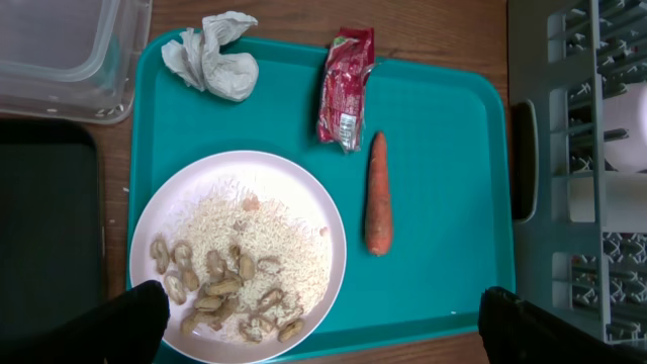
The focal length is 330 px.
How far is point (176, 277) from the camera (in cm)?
28.1
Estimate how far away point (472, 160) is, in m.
0.407
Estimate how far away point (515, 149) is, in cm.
42.8
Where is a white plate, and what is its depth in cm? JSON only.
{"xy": [264, 172], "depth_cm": 30.9}
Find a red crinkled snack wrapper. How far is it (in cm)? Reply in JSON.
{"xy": [351, 54], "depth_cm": 33.7}
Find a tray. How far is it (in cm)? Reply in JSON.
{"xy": [411, 289], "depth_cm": 36.3}
